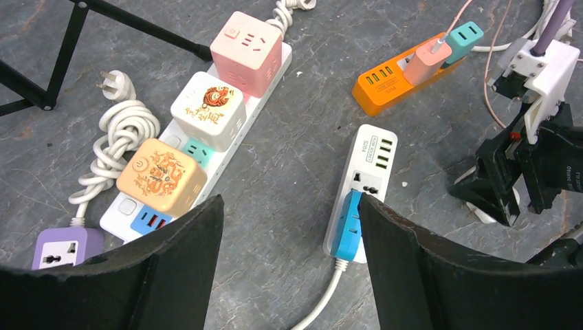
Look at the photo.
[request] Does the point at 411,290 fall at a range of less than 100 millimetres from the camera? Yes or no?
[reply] Yes
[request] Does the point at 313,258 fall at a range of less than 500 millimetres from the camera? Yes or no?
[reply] Yes
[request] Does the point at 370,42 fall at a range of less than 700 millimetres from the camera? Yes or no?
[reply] Yes
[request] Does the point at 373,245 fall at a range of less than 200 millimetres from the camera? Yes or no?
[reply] Yes
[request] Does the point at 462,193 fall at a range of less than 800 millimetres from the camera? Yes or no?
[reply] Yes
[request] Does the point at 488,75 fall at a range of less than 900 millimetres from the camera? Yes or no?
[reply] Yes
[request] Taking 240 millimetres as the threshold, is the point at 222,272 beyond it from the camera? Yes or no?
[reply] Yes
